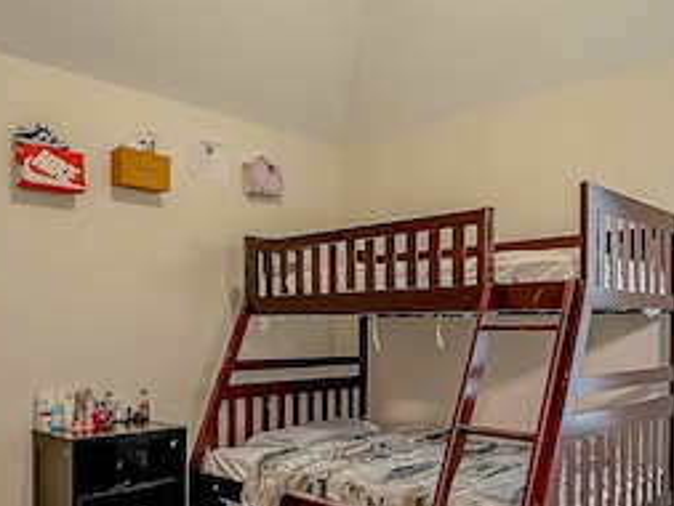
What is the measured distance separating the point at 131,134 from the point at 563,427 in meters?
2.59

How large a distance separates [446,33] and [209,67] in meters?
1.32

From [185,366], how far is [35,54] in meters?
1.78

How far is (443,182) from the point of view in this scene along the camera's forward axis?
4.39 metres

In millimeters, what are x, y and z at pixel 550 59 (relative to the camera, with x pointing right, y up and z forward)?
(1108, 1004, 3829)

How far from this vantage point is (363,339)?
4642mm

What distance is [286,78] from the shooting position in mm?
4281

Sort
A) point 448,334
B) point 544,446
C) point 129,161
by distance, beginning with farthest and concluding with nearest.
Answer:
point 448,334 → point 129,161 → point 544,446

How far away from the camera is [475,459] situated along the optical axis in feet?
11.0

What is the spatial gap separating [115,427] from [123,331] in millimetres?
522

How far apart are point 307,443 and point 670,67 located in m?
2.56

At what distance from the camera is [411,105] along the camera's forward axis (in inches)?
176

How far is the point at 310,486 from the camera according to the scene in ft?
10.3

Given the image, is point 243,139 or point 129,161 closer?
point 129,161

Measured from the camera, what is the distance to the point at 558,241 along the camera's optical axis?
142 inches

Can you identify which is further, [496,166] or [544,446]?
[496,166]

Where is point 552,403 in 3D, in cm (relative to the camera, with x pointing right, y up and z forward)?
(76, -54, 253)

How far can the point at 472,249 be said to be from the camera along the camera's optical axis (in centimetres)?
321

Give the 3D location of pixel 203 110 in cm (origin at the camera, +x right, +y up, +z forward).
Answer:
(-78, 81, 411)

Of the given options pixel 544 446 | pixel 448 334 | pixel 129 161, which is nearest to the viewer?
pixel 544 446

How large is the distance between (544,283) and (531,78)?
1.52m

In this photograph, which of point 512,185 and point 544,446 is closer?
point 544,446

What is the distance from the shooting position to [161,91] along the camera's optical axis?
3867 mm
